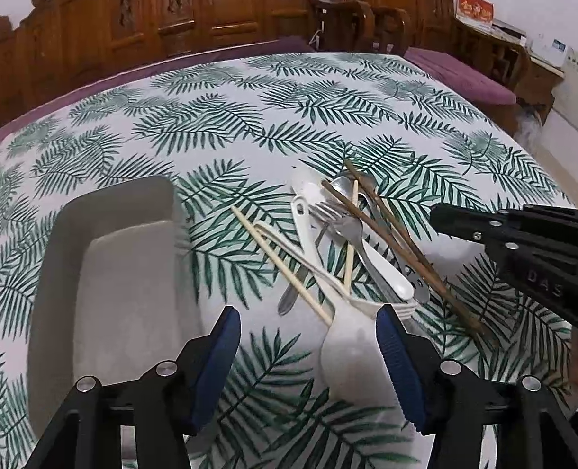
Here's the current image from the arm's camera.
> I want to know how far the table seen at (262, 115) is from the camera.
A. 0.39 metres
B. 2.38 metres
C. 1.30 metres
D. 0.71 metres
A
> closer one? the white plastic spoon seen at (348, 351) / the metal fork seen at (348, 224)
A. the white plastic spoon
B. the metal fork
A
> Tell me the distance from the viewpoint to the spot at (275, 27).
A. 1.51 metres
B. 1.03 metres
C. 3.23 metres
D. 2.21 metres
B
> Straight-line distance, the table seen at (262, 115) to the white plastic spoon seen at (348, 351)?
A. 0.04 metres
B. 0.33 metres
C. 0.08 metres
D. 0.16 metres
B
> Give the depth of the grey tray seen at (120, 257) relative to the camera.
A. 0.33 metres
B. 0.23 metres
C. 0.66 metres
D. 0.47 metres
B
> is the spot at (291, 9) further away than 0.42 metres from cam
A. Yes
B. No
A
